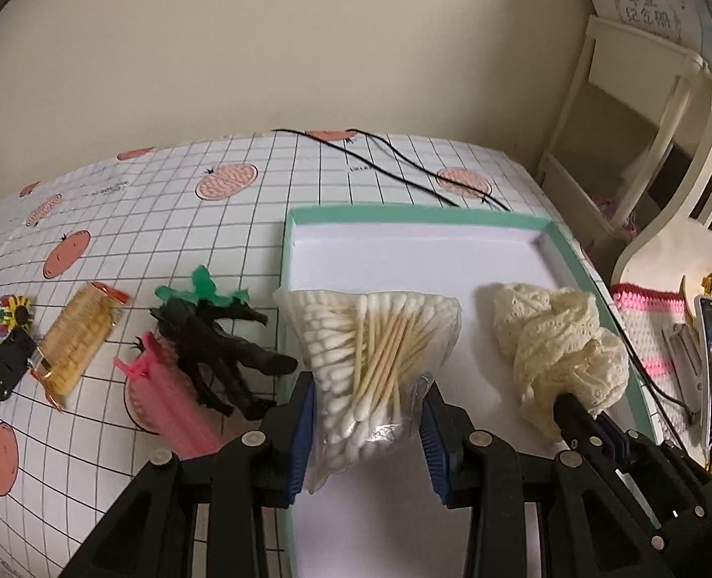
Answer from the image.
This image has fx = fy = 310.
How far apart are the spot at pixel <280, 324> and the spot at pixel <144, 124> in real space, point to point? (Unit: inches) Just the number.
15.1
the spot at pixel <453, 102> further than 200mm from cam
yes
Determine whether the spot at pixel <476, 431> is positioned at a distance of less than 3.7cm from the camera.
no
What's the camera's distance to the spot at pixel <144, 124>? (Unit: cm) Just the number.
31.7
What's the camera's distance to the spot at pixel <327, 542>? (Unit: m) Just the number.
0.114
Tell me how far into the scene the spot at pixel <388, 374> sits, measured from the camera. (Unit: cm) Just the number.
11.9
